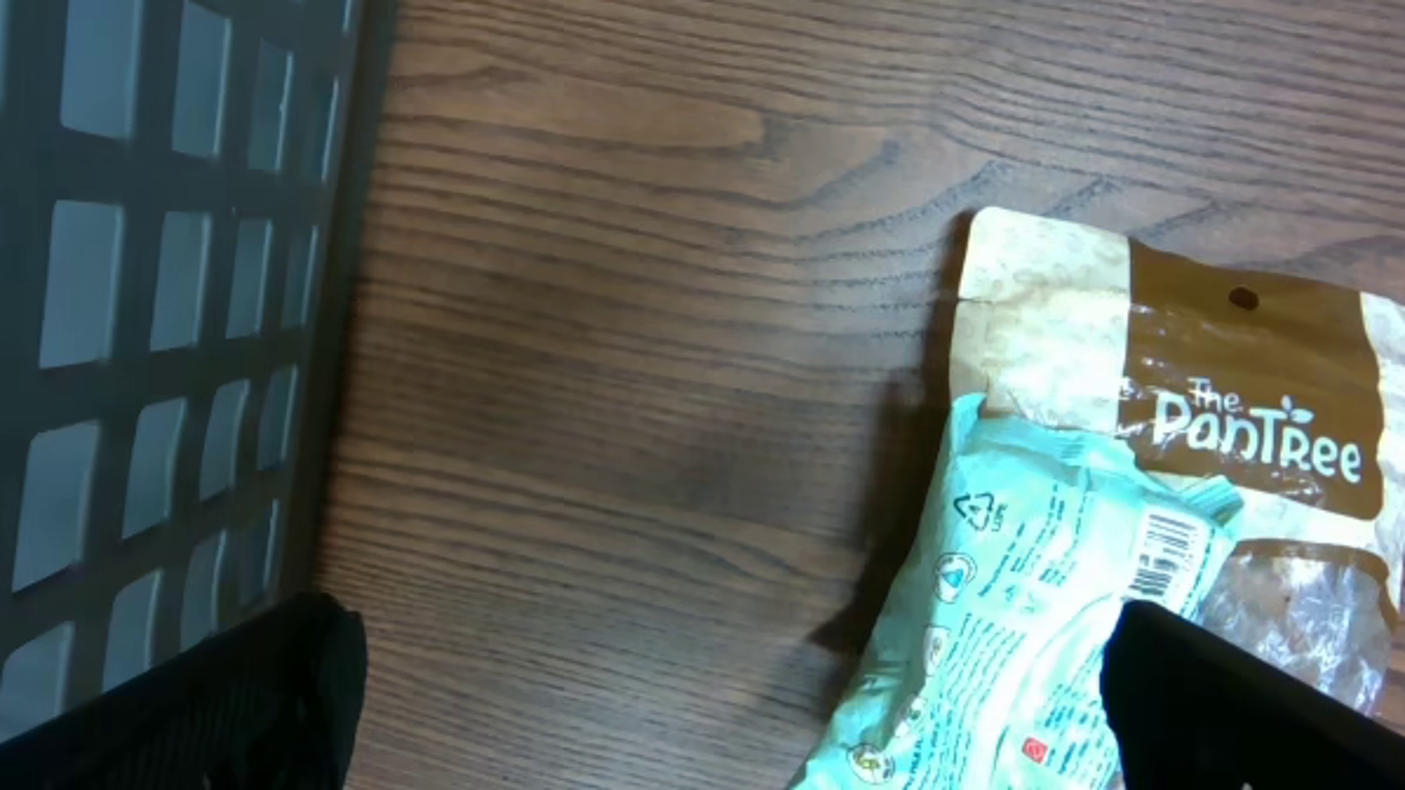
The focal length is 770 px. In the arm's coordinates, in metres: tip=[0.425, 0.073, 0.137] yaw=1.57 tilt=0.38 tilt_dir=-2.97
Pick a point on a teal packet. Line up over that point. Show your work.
Teal packet: pixel (1056, 534)
Spot straight below the gripper: (745, 439)
Gap right in the picture ≈ 0.076 m
Gap up in the picture ≈ -0.012 m
Picture right, in the arm's axes = (cos(yaw), sin(yaw)) = (cos(1.57), sin(1.57)) = (0.001, 1.000)
Picture up, in the arm's axes = (-sin(yaw), cos(yaw)) = (-1.000, 0.001)
Move = gap right · picture right + gap up · picture up = 0.076 · (0.001, 1.000) + (-0.012) · (-1.000, 0.001) = (0.012, 0.076) m
New position = tip + move = (0.425, 0.073) + (0.012, 0.076) = (0.437, 0.149) m
Distance to move = √(0.012² + 0.076²) = 0.077 m
Already lined up (within 0.02 m)? 0.077 ≥ 0.02, so no
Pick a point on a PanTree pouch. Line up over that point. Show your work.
PanTree pouch: pixel (1269, 379)
Spot straight below the gripper: (745, 439)
Gap right in the picture ≈ 0.137 m
Gap up in the picture ≈ 0.023 m
Picture right, in the arm's axes = (cos(yaw), sin(yaw)) = (cos(1.57), sin(1.57)) = (0.001, 1.000)
Picture up, in the arm's axes = (-sin(yaw), cos(yaw)) = (-1.000, 0.001)
Move = gap right · picture right + gap up · picture up = 0.137 · (0.001, 1.000) + 0.023 · (-1.000, 0.001) = (-0.023, 0.137) m
New position = tip + move = (0.425, 0.073) + (-0.023, 0.137) = (0.402, 0.210) m
Distance to move = √((-0.023)² + 0.137²) = 0.139 m
Already lined up (within 0.02 m)? 0.139 ≥ 0.02, so no
